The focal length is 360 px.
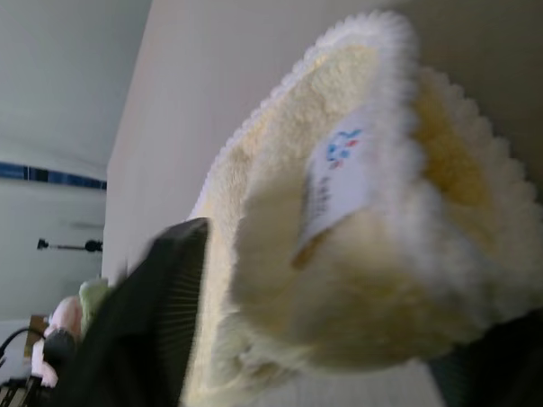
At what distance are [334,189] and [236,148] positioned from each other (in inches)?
3.25

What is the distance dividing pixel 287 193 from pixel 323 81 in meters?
0.039

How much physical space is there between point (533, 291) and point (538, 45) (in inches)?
2.26

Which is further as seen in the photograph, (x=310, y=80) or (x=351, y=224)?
(x=310, y=80)

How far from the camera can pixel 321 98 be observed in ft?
0.384

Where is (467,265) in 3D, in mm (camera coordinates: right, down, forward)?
(37, 12, 67)

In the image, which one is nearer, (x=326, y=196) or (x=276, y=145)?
(x=326, y=196)

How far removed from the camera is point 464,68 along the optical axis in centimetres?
9.6

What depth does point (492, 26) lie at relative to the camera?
92 millimetres

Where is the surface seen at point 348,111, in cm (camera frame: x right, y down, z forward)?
(2.3, -2.7, 10.4)

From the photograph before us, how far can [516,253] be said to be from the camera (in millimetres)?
70

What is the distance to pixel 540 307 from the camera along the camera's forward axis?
0.065m

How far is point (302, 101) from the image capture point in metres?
0.122

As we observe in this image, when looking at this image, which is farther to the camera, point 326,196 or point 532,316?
point 326,196

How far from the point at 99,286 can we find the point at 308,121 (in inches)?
20.22

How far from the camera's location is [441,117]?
0.289 feet

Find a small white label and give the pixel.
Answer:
(342, 179)

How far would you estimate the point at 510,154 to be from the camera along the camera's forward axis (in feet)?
0.269
